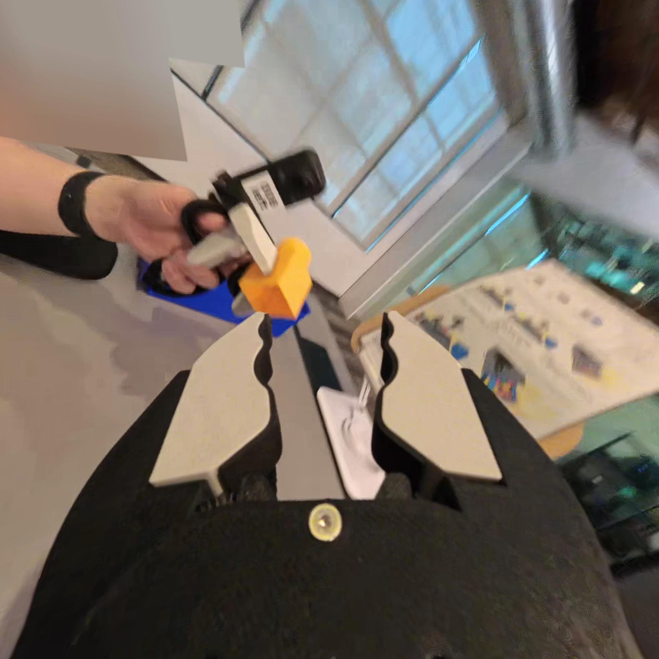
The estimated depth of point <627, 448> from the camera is 455.8 cm.
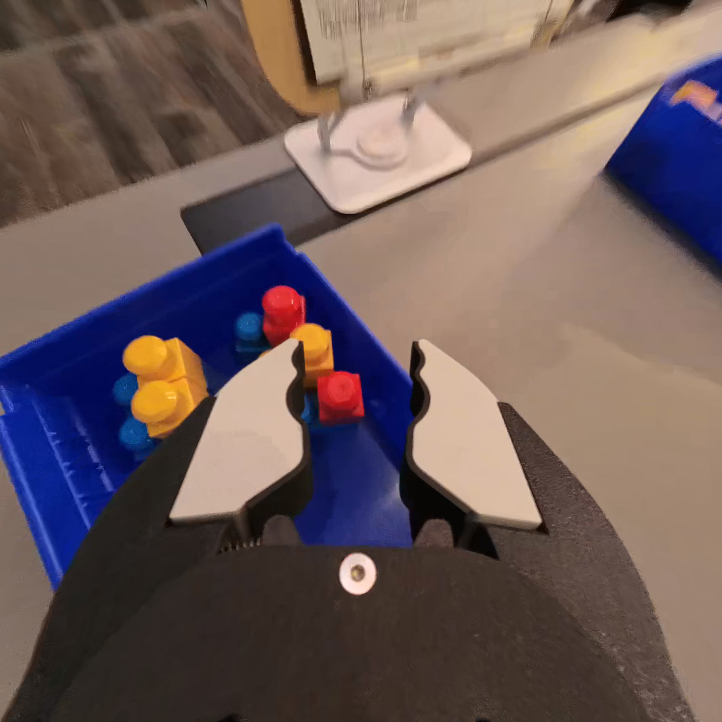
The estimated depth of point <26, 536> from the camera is 24.0 cm.
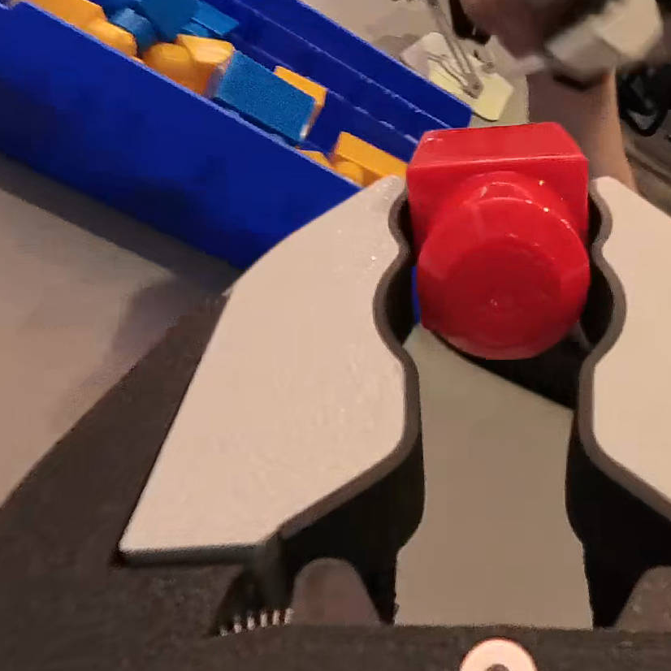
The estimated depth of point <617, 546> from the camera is 7.2 cm.
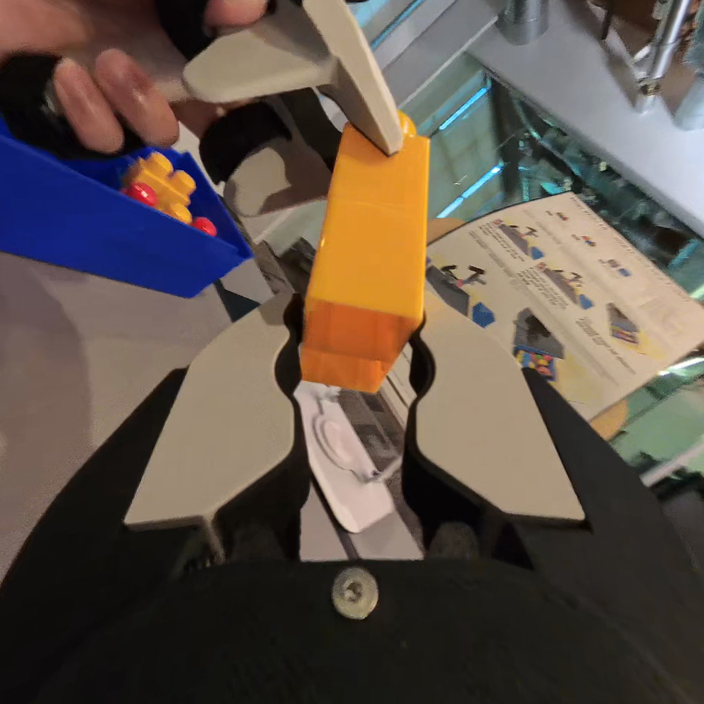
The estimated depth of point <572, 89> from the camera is 263.2 cm.
